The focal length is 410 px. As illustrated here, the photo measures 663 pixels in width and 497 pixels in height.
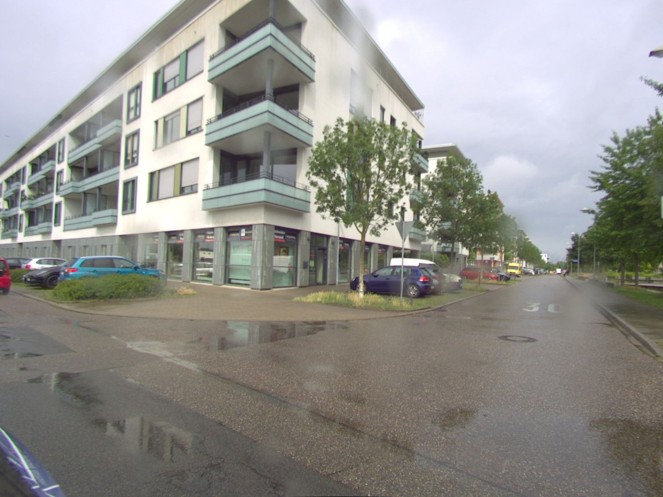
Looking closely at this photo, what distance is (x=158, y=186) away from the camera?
2870 cm

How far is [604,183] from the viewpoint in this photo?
23935 millimetres

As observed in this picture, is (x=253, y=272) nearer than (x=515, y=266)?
Yes

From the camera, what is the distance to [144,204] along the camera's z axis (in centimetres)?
3003

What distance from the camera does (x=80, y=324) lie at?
1007 centimetres

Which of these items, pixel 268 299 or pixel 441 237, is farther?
pixel 441 237

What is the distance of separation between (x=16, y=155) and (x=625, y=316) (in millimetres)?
86525

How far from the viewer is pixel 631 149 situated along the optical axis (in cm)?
2399

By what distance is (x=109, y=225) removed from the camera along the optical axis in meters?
34.4

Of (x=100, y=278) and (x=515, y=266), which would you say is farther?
(x=515, y=266)

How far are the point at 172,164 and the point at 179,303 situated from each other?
49.7 ft

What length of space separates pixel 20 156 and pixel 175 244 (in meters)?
61.7

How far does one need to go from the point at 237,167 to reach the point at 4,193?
74888mm

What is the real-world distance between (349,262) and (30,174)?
188 ft

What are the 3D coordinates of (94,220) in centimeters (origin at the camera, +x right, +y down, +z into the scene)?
(-2047, -239, 3642)

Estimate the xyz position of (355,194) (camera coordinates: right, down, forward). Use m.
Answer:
(0.98, -2.12, 16.61)

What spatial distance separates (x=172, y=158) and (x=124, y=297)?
1418cm

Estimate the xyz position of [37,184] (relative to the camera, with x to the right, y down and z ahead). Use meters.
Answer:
(-40.15, -8.51, 57.89)

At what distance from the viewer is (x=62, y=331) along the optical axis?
8671 millimetres

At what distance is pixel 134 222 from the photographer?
31355 mm

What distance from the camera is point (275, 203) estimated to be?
19.8m

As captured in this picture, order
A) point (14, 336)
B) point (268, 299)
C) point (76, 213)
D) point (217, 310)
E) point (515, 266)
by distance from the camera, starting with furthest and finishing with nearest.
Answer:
point (515, 266)
point (76, 213)
point (268, 299)
point (217, 310)
point (14, 336)

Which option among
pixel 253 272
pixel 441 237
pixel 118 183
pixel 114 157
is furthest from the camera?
pixel 114 157
